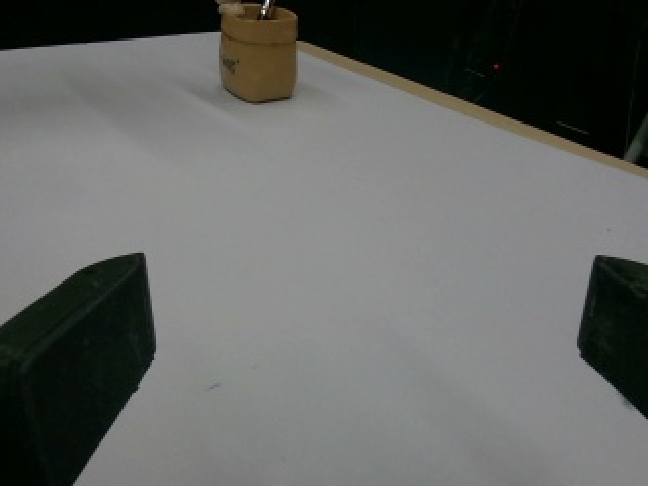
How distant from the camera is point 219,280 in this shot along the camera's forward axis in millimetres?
230

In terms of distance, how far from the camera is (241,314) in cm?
21.1

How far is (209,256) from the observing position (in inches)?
9.65

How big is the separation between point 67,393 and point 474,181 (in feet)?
1.081

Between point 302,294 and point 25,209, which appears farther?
point 25,209

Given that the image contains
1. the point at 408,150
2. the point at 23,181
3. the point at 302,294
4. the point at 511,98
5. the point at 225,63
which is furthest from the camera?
the point at 511,98

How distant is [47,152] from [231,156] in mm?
133

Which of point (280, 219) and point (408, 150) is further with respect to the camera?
point (408, 150)

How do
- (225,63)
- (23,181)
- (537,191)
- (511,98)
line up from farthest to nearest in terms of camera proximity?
(511,98), (225,63), (537,191), (23,181)

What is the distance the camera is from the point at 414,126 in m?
0.429

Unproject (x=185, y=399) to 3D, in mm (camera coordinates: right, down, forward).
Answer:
(-55, 62, 173)

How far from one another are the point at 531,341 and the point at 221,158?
0.809ft

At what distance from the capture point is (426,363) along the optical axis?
198 mm

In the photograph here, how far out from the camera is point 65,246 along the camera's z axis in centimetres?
24.1

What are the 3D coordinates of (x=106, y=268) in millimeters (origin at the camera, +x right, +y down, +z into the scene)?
(-41, 5, 82)

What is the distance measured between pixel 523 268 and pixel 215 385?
187 mm

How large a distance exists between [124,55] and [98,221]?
360 millimetres

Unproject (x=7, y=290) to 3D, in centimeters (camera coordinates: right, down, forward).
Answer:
(-15.2, 2.3, 21.1)

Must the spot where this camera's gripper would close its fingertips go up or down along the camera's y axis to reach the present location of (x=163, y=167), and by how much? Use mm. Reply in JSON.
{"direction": "up", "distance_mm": 62}

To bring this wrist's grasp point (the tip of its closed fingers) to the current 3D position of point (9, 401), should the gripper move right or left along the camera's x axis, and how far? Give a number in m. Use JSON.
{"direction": "left", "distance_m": 0.048}

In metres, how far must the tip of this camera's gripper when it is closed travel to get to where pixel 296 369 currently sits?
0.093

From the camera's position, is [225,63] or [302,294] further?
[225,63]

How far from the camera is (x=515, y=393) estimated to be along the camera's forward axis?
18.8 centimetres

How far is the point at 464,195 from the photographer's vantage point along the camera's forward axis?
0.325m

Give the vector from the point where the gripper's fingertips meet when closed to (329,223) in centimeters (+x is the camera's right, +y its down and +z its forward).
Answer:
(-0.6, -1.9, 16.9)

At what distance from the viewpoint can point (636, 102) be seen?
1.501m

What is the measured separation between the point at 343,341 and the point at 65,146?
269 millimetres
